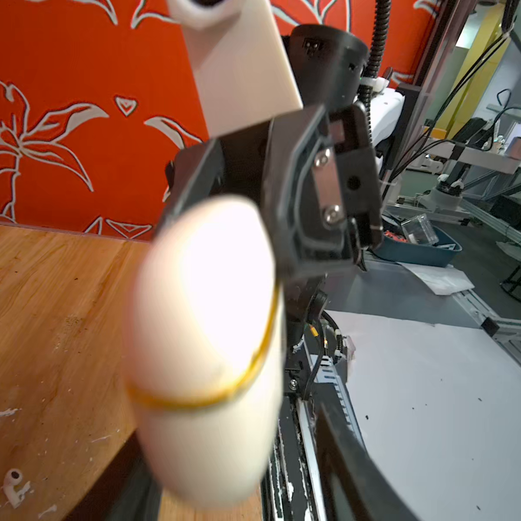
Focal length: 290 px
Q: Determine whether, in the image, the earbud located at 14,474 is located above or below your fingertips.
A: Below
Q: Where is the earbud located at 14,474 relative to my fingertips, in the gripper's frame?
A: Left by 21.7 centimeters / down by 22.0 centimeters / forward by 9.9 centimeters
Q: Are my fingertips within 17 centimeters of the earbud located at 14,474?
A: Nope
